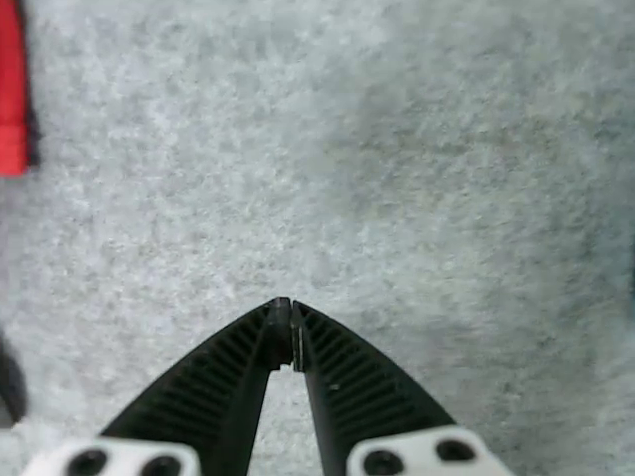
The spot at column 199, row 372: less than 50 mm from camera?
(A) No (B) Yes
(A) No
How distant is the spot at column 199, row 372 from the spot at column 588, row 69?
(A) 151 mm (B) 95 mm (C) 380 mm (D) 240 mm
(A) 151 mm
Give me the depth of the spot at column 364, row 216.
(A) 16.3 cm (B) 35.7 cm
(A) 16.3 cm
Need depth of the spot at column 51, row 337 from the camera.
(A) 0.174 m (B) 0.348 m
(A) 0.174 m
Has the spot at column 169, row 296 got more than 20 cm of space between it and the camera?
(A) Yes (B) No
(B) No
